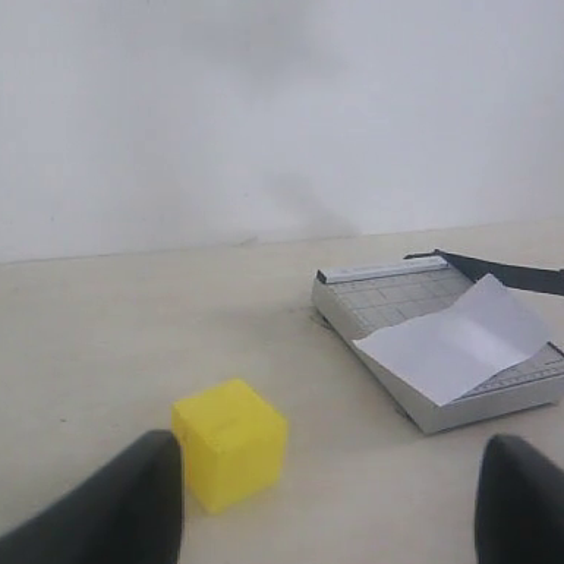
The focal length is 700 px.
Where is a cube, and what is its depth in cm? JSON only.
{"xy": [229, 444], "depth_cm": 48.9}
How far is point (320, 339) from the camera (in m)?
0.72
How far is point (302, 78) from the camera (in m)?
0.77
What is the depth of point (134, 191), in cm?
75.9
